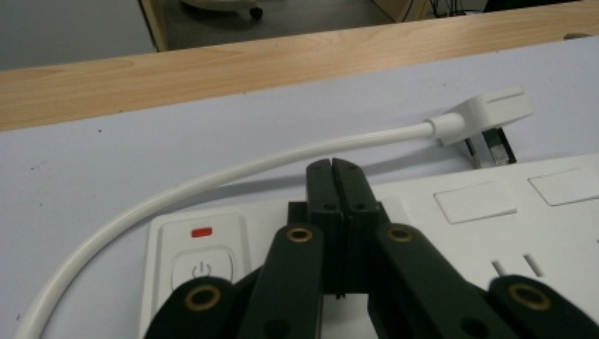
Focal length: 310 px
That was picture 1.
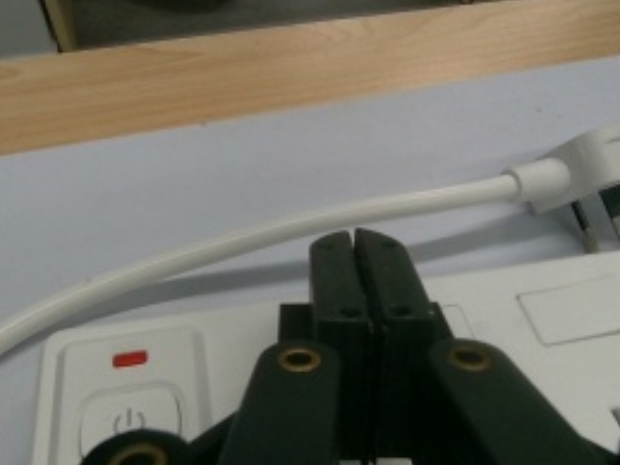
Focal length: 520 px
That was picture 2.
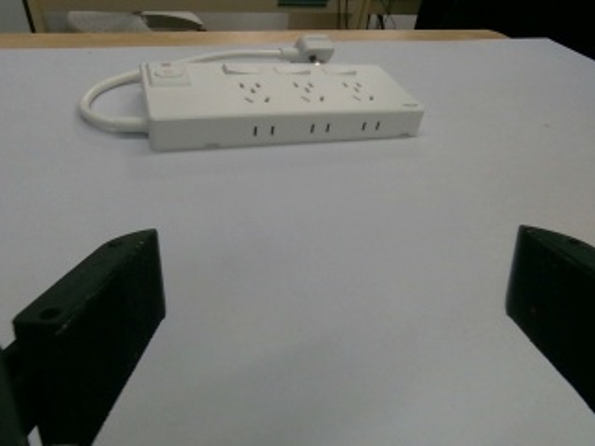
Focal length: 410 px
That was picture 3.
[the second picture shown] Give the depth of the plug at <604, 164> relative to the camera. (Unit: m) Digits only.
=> 0.147
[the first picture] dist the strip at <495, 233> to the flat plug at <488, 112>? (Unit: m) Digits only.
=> 0.061
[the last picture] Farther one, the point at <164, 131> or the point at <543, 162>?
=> point at <543, 162>
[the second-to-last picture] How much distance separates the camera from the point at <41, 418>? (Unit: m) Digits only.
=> 0.097
